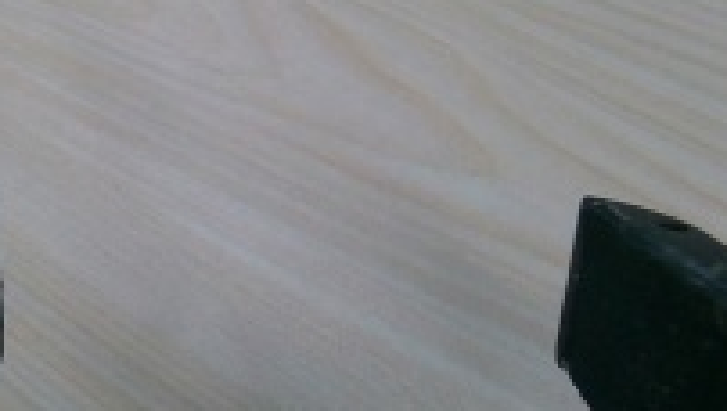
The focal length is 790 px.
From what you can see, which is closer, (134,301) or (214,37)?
(134,301)

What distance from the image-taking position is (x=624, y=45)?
0.210 meters

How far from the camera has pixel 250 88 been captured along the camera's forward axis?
0.189 metres

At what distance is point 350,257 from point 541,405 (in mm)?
46

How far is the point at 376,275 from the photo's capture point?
16.8 centimetres

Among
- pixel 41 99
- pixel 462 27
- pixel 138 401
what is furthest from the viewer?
pixel 462 27

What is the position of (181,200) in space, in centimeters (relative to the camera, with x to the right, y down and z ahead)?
(-4.0, -0.1, 17.1)

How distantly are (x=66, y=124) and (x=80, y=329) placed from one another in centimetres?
5.3

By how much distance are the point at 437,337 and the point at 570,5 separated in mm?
102

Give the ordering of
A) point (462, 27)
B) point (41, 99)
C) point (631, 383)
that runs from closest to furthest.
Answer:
point (631, 383), point (41, 99), point (462, 27)

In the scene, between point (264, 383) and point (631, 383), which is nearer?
point (631, 383)

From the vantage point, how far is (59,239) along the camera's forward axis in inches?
6.35

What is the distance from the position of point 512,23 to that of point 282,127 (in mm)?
68

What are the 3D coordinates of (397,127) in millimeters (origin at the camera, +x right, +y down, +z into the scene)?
(7, -18, 189)

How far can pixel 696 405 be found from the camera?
0.270 ft

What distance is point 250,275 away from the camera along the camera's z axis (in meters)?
0.164

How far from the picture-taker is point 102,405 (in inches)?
5.71

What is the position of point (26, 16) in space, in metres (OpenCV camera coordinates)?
(-0.088, -0.050, 0.192)

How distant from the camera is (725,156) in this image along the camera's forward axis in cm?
19.5

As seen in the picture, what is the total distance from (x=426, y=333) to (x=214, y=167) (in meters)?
0.059

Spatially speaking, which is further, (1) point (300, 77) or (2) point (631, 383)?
(1) point (300, 77)

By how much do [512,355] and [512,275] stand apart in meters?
0.017

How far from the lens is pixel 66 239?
162 mm
